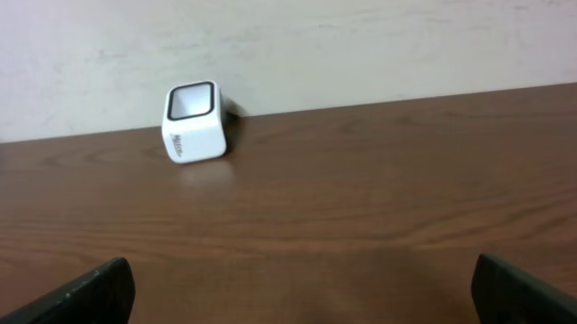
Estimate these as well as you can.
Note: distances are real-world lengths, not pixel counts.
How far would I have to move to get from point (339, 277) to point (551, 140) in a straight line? 33.0 centimeters
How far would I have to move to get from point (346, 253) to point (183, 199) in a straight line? 22.5 centimeters
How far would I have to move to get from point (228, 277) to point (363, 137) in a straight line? 27.9 centimeters
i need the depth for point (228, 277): 30.9 centimeters
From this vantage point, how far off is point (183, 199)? 42.9 centimeters
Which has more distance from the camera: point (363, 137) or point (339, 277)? Point (363, 137)
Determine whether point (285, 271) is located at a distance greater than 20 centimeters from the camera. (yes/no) Yes
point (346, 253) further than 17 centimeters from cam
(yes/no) Yes
